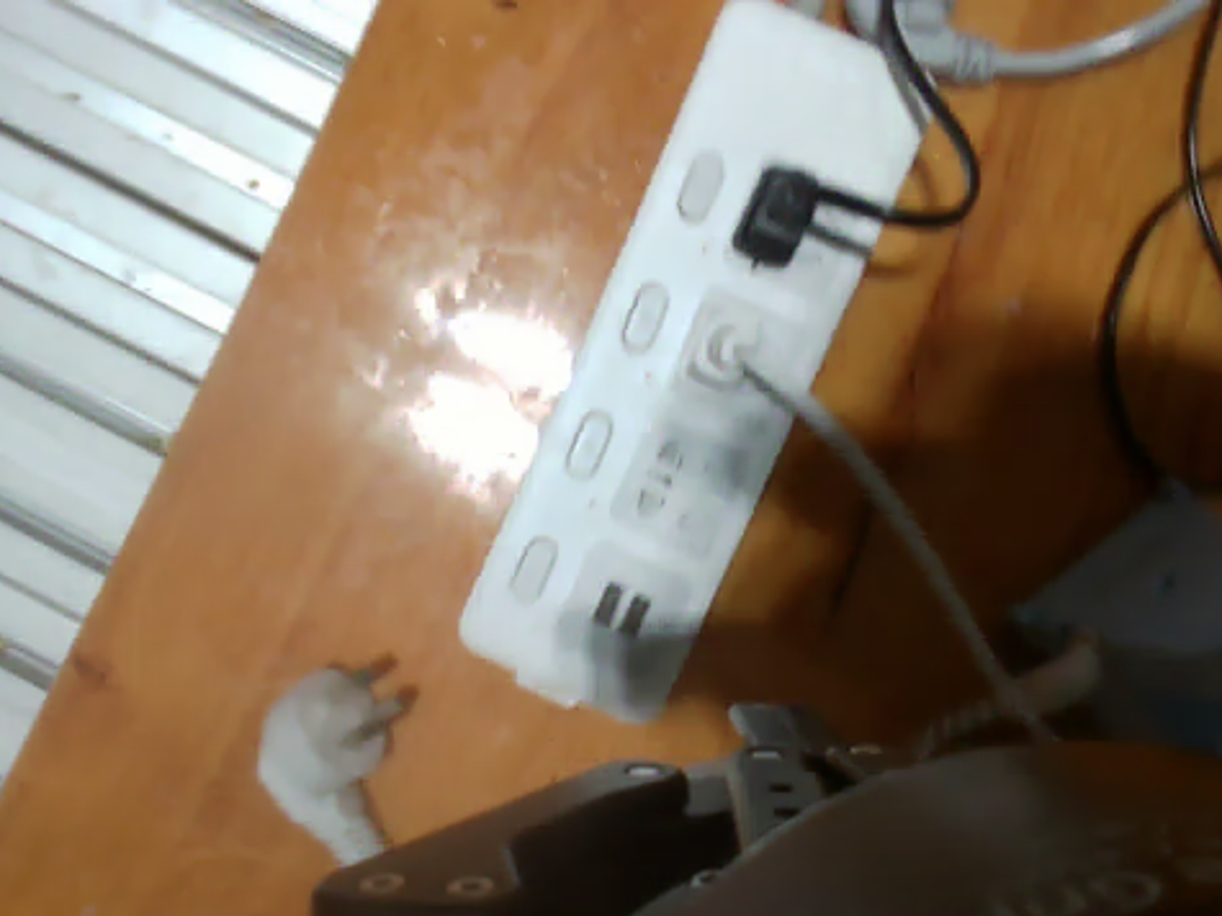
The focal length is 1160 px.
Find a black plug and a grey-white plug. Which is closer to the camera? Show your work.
Black plug: at (778, 217), depth ≈ 33.3 cm
Grey-white plug: at (328, 719), depth ≈ 36.9 cm
Depths: 33.3 < 36.9
Answer: black plug
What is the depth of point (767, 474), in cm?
35.8
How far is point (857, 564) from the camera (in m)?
0.389
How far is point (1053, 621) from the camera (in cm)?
36.0
